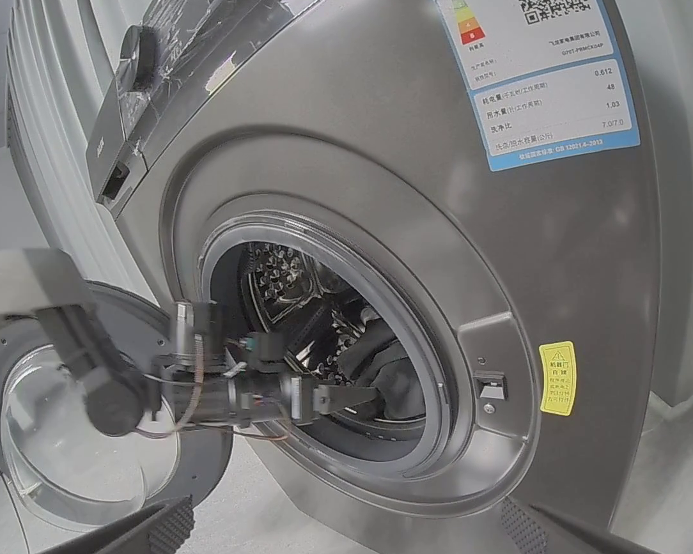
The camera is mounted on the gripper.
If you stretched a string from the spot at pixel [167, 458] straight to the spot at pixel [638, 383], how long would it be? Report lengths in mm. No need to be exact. ~581mm
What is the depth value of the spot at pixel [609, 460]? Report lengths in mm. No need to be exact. ~161mm
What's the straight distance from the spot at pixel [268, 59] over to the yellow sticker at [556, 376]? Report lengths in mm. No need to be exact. ~250mm
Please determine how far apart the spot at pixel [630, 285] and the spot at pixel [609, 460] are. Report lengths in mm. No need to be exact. ~126mm
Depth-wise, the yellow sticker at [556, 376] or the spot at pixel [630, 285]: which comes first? the spot at pixel [630, 285]
